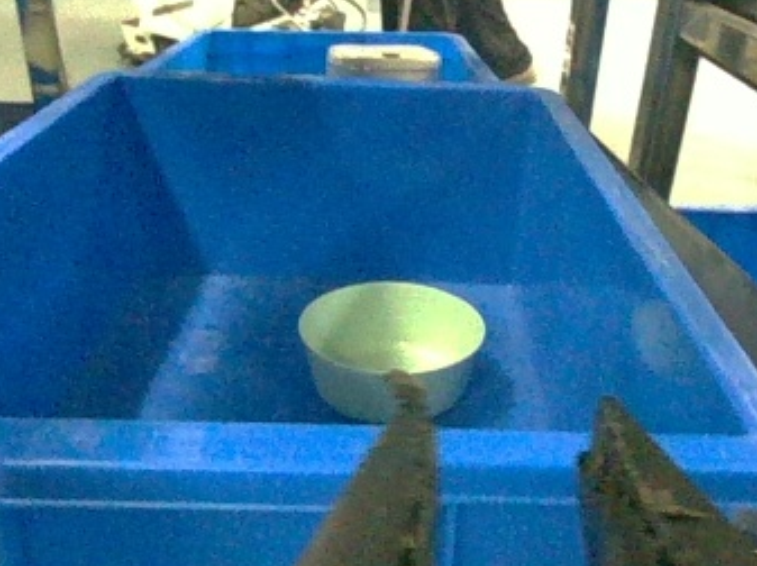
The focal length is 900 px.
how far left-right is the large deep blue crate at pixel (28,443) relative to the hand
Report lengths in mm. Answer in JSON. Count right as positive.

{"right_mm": -124}

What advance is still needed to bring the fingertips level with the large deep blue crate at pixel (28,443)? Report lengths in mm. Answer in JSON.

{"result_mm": 109}

